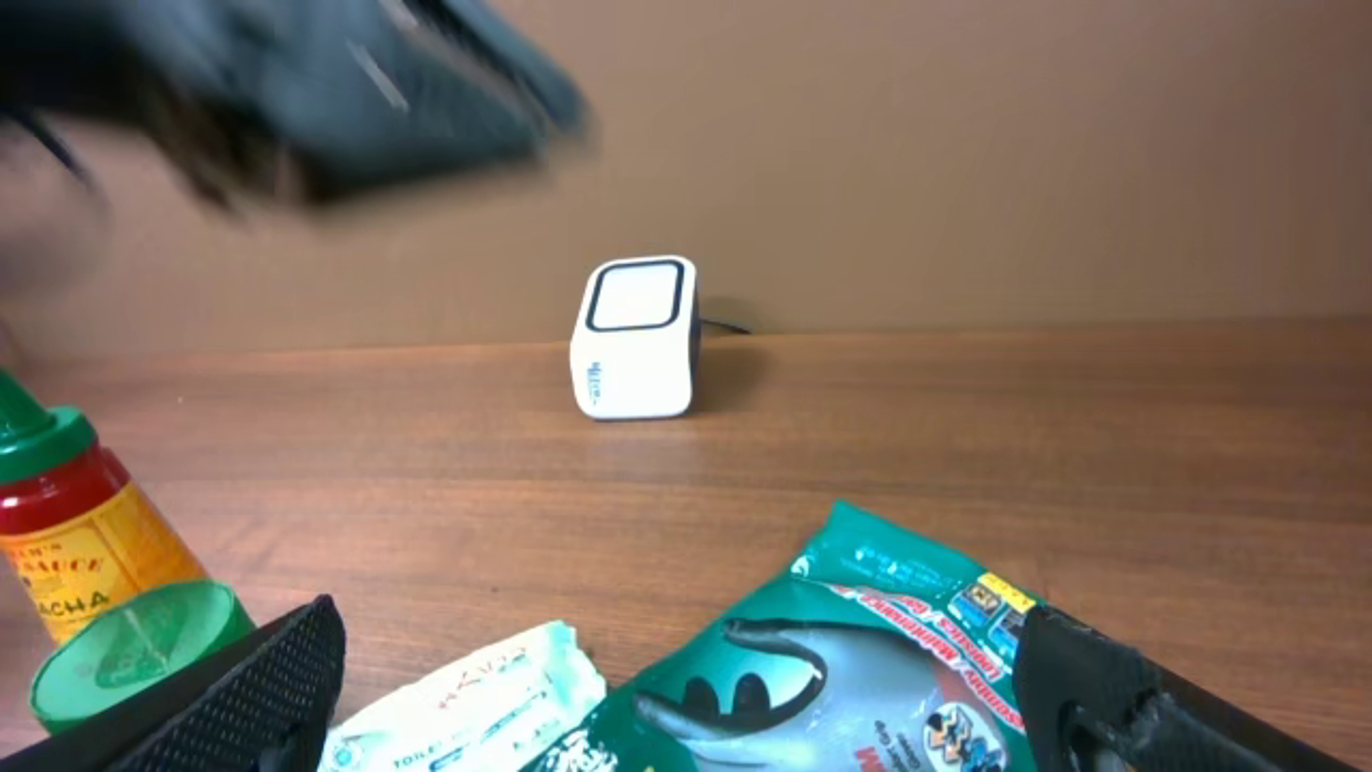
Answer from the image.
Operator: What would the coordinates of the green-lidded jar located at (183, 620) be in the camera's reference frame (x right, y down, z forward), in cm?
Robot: [-18.7, 8.9, 25.9]
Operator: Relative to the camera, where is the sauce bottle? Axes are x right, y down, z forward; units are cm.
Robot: [-23.1, 6.5, 27.1]
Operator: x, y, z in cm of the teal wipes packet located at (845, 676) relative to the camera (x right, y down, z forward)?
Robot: [6.3, 11.2, 26.4]
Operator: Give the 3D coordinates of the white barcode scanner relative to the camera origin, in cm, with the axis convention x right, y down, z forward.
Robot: [-3.2, -3.1, 50.2]
